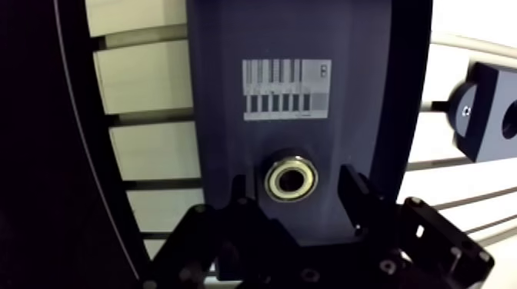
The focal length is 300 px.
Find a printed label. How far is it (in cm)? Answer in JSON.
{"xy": [286, 89], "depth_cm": 16.3}
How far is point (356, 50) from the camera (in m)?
0.15
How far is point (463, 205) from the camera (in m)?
0.23
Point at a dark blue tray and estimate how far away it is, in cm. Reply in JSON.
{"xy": [222, 84], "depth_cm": 15.9}
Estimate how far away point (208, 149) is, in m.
0.17
